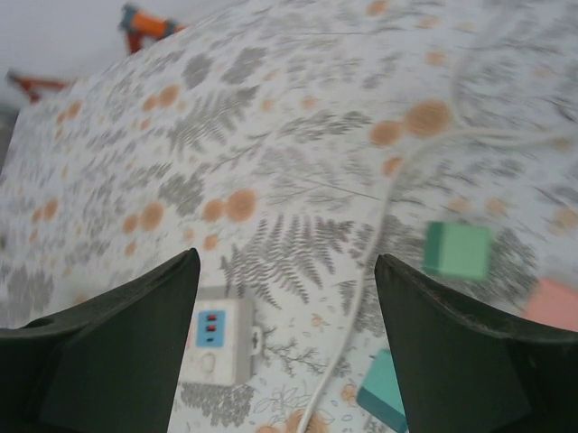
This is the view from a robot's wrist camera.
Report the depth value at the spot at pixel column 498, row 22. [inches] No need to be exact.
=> Maybe 13 inches.
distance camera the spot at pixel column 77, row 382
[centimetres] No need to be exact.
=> Maybe 7 centimetres.
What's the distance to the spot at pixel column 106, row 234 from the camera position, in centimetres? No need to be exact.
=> Maybe 51 centimetres.
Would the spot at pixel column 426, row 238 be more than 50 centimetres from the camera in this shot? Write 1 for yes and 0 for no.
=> 0
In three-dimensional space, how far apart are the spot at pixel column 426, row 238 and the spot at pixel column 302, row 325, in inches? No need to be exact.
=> Looks like 5 inches.
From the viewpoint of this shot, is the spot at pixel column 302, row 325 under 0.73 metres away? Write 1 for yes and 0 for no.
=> 1
